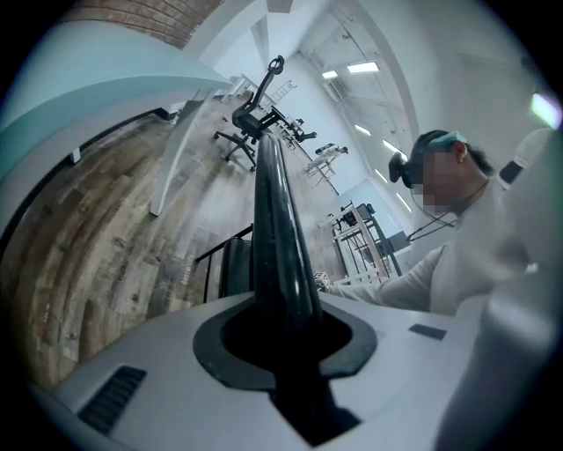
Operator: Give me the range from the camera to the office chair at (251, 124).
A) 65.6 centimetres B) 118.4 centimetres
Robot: B
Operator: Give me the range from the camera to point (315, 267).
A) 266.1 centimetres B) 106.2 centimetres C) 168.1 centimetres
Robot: C
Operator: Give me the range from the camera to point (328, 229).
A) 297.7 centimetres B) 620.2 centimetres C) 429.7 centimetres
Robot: A
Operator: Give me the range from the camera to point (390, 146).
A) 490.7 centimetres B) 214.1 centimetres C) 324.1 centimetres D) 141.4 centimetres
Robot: C
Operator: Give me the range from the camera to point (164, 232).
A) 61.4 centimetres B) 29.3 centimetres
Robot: A
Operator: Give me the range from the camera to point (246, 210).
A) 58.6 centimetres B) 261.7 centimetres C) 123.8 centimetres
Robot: C
